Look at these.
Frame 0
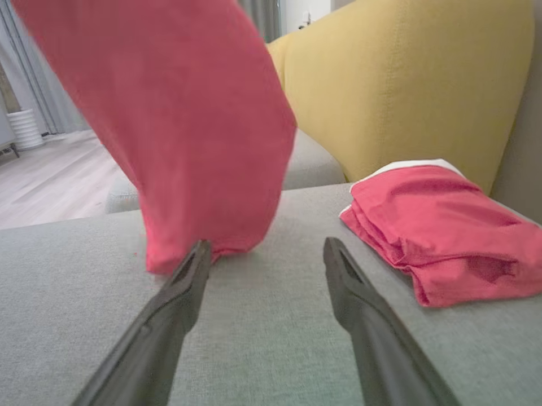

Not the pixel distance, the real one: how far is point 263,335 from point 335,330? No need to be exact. Approx. 5 cm
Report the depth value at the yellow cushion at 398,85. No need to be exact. Approx. 52 cm
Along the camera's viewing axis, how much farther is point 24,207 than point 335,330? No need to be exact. Approx. 121 cm
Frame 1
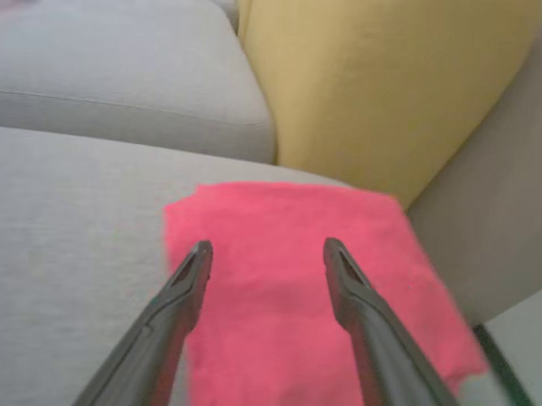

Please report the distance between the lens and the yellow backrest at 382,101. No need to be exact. Approx. 44 cm
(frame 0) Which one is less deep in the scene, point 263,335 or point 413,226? Point 263,335
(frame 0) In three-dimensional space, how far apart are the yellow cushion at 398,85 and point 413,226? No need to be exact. Approx. 37 cm
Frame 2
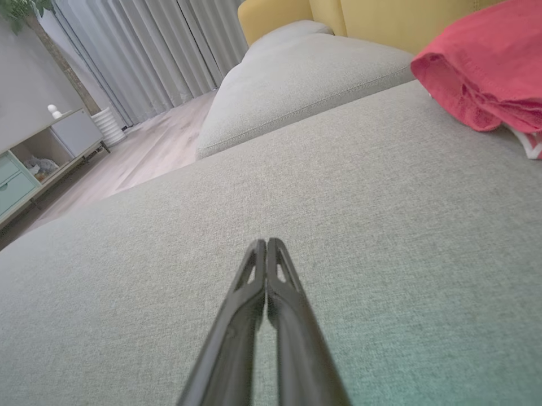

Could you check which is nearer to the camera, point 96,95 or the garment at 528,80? The garment at 528,80
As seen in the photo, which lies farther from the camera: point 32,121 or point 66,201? Point 32,121
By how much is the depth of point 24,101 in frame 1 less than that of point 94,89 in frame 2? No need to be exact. 289 cm
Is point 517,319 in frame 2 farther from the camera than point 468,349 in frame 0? No
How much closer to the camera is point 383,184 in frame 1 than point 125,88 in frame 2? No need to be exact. 296 cm
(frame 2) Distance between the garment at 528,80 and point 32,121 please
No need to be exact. Approx. 332 cm
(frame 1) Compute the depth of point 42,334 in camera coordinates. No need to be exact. Approx. 14 cm
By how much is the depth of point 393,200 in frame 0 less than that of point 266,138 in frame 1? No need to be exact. 27 cm
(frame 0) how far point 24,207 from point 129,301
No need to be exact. Approx. 166 cm
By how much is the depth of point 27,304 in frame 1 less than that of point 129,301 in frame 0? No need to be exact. 8 cm
